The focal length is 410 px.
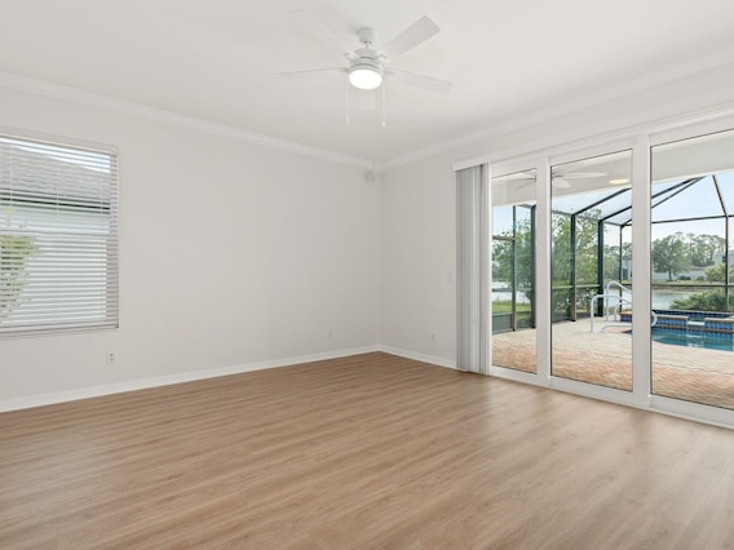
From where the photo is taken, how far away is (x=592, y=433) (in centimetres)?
305

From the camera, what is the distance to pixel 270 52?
10.4ft

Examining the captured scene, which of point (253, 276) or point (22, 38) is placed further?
point (253, 276)

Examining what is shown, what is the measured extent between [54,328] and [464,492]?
389 centimetres

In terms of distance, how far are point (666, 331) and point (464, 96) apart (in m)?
2.81

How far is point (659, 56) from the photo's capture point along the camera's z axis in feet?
10.2

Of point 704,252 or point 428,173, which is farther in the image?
point 428,173

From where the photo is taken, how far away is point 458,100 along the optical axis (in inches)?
157

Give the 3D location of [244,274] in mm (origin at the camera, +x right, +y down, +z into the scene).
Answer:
(-1504, -8, 5068)

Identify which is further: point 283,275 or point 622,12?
point 283,275

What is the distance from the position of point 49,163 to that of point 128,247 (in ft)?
3.24

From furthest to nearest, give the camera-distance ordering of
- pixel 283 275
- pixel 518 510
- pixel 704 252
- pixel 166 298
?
pixel 283 275 > pixel 166 298 > pixel 704 252 > pixel 518 510

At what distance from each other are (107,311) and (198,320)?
88cm

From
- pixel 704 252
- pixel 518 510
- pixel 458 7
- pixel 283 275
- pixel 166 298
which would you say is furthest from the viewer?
pixel 283 275

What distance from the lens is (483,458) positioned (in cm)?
265

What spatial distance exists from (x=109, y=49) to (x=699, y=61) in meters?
4.59

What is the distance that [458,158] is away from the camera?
5151 mm

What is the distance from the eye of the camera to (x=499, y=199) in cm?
483

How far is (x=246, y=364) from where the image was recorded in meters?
5.06

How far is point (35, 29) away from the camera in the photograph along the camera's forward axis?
9.63 feet

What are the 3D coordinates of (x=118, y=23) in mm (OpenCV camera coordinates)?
(-1711, -1732, 2850)

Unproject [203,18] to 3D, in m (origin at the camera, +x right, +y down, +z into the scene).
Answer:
(-1.10, -1.73, 2.78)

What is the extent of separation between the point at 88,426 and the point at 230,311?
1.92 meters
